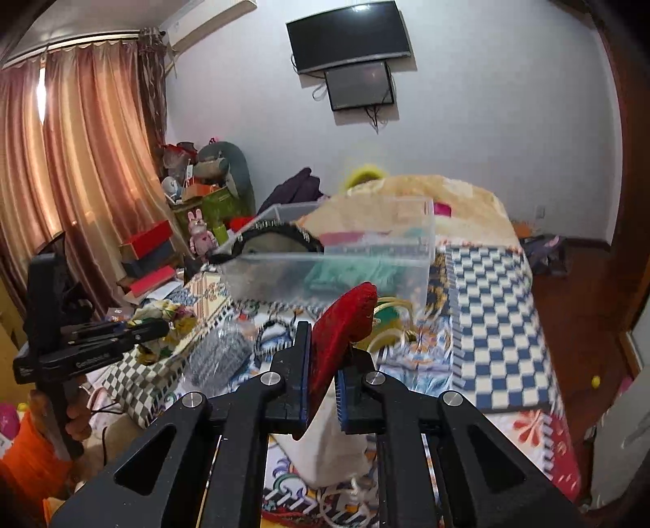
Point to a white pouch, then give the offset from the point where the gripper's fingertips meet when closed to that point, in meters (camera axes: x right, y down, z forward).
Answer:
(329, 447), offset (0.006, 0.070, -0.006)

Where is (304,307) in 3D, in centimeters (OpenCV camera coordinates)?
(-1.6, 4.5, 29.5)

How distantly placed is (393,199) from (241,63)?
1.88 metres

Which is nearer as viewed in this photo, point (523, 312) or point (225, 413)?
point (225, 413)

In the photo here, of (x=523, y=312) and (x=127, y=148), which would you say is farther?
(x=127, y=148)

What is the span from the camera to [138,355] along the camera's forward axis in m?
0.20

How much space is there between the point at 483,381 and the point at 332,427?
0.429 feet

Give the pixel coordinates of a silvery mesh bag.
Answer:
(219,353)

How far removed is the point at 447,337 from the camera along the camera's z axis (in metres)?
0.21

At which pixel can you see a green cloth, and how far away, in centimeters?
[358,268], 22.6 centimeters

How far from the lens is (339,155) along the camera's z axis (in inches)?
61.38

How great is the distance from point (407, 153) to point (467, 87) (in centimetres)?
62.9

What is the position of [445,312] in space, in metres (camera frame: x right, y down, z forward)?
(0.132, 0.045, 0.236)

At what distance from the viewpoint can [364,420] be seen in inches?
2.47

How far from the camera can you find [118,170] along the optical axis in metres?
1.31

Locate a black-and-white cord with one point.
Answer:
[272,329]

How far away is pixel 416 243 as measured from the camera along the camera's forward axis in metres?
0.35

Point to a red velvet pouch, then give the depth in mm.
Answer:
(345, 321), 91 mm

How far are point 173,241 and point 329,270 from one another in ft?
5.98

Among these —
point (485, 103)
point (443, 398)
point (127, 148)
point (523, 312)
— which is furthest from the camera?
point (127, 148)

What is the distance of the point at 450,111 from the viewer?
1.14 m

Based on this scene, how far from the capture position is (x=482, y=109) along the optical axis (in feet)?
3.44

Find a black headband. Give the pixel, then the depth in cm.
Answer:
(276, 234), 29.5 cm
